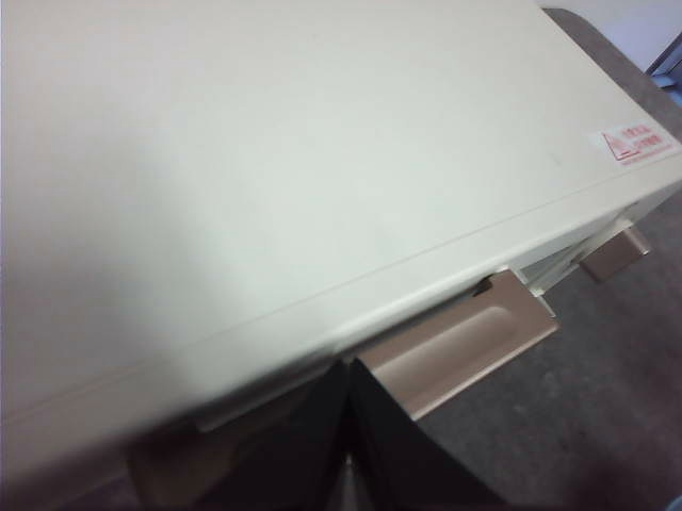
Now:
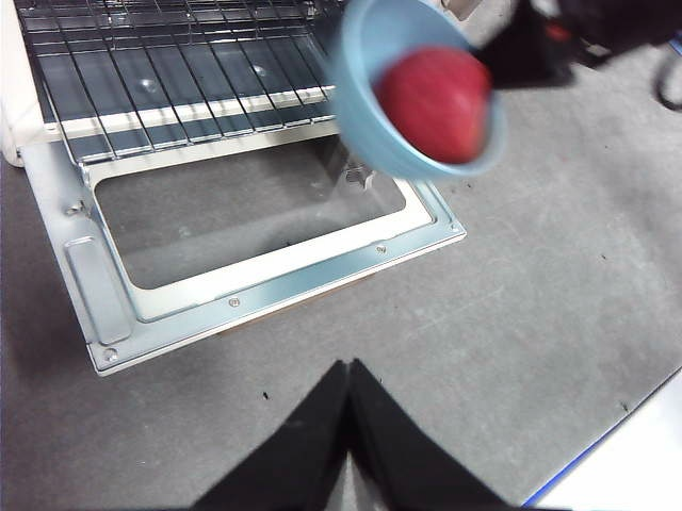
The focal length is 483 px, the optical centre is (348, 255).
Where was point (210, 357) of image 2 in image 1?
out of view
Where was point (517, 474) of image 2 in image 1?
out of view
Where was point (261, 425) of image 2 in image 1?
out of view
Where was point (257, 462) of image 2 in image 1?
on the gripper
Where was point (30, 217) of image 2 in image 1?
out of view
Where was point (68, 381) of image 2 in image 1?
out of view
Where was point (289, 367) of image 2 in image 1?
out of view
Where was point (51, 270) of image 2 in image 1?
out of view
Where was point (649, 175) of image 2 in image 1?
out of view
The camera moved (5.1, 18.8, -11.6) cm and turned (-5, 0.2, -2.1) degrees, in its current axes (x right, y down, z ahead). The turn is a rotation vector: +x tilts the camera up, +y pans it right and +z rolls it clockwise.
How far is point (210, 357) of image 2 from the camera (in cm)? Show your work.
Match in image 1: out of view, so can't triangulate
Depth by eye ~ 33.5 cm
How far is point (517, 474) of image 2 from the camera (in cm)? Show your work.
Match in image 1: out of view, so can't triangulate
Depth by eye ~ 37.0 cm
